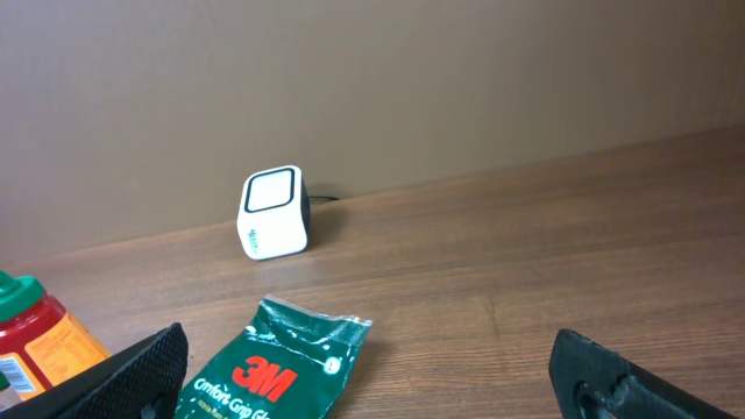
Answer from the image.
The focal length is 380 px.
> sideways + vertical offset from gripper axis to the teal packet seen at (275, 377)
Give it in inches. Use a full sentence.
Aligning the claw with the teal packet seen at (275, 377) in the end effector's frame takes 3.1 in to the left and 7.2 in down.
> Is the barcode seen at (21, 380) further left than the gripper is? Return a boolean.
true
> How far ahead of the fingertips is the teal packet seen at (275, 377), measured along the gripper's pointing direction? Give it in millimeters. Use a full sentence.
The forward offset of the teal packet seen at (275, 377) from the gripper's fingertips along the gripper's axis is 150 mm.
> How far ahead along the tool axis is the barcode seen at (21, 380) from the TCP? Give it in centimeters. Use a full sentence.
The axial distance from the jaws to the barcode seen at (21, 380) is 9.7 cm.
